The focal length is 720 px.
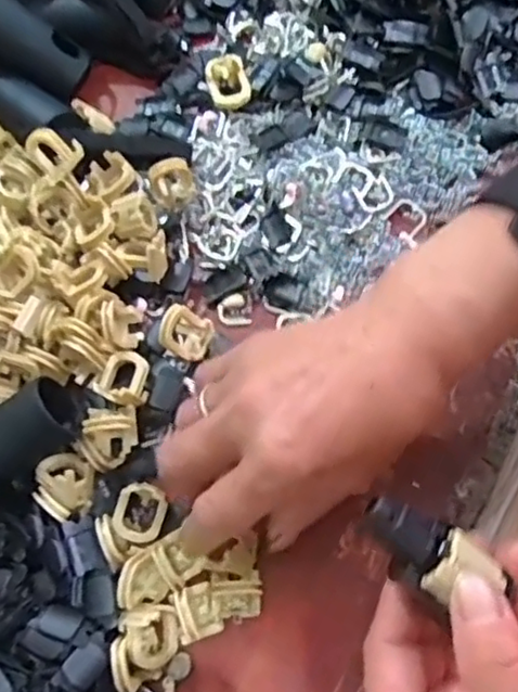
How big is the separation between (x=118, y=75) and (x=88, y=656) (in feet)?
1.051

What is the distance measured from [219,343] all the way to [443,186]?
0.140 meters

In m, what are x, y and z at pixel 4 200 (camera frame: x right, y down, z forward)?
(-0.133, -0.076, 0.381)

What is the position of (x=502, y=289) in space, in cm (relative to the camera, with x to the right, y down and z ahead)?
(8.5, -2.0, 24.9)

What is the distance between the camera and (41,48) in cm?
39.5

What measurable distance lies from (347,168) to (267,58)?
0.094 metres

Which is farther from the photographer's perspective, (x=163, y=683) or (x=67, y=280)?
(x=67, y=280)

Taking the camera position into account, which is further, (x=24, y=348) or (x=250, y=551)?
(x=24, y=348)

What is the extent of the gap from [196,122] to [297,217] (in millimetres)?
86

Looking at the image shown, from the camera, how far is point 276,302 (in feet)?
1.169

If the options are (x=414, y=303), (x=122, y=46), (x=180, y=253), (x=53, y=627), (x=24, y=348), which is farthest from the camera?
(x=122, y=46)

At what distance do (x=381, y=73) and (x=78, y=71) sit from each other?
16.9cm

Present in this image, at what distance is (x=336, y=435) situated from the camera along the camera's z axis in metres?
0.251

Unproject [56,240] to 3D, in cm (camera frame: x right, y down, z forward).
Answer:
(-10.4, -5.5, 37.5)

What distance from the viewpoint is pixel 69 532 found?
306mm

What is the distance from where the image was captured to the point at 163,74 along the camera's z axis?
41.7 centimetres

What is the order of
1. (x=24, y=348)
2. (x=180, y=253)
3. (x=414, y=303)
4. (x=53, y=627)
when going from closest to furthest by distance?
(x=414, y=303) < (x=53, y=627) < (x=24, y=348) < (x=180, y=253)

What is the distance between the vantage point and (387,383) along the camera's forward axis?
253mm

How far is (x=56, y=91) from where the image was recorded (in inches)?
16.24

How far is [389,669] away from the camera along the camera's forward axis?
225 millimetres

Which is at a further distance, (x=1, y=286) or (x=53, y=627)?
(x=1, y=286)

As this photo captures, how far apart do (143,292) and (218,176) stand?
0.258ft

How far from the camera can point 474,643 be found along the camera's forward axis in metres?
0.200
